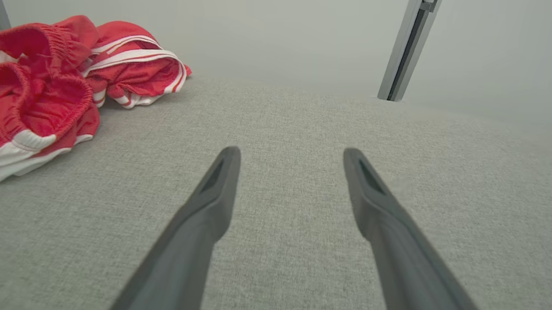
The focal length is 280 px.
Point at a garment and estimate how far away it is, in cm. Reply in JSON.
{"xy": [35, 88], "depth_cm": 23.7}
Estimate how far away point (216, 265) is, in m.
0.176
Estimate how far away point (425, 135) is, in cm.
34.1
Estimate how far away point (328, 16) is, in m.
0.648
